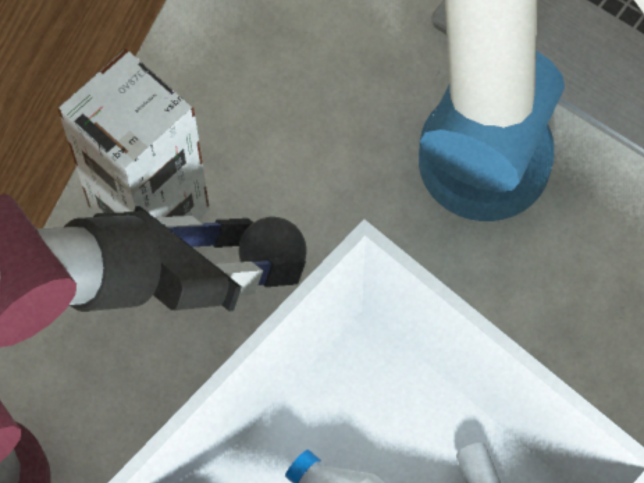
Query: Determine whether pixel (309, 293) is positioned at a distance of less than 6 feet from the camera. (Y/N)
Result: Y.
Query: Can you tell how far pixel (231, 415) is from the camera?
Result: Roughly 4.8 feet from the viewpoint.
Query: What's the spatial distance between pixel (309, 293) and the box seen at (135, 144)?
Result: That's roughly 0.6 feet.
